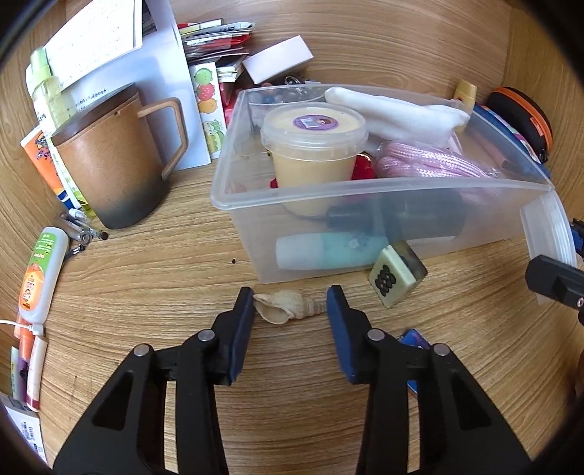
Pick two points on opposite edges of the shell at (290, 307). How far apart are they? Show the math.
Actual size ≈ 1.7 cm
Endpoints: (288, 289), (292, 319)
Size in pixels = √((292 − 288)² + (319 − 289)²) = 30 px
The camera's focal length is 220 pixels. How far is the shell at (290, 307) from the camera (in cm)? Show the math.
Depth = focal length × actual size ÷ size in pixels = 220 × 1.7 ÷ 30 = 12.5 cm
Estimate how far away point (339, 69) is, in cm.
25.4
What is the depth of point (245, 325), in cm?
9.2
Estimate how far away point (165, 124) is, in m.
0.165
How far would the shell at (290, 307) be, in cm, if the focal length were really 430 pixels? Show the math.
Depth = focal length × actual size ÷ size in pixels = 430 × 1.7 ÷ 30 = 24.4 cm
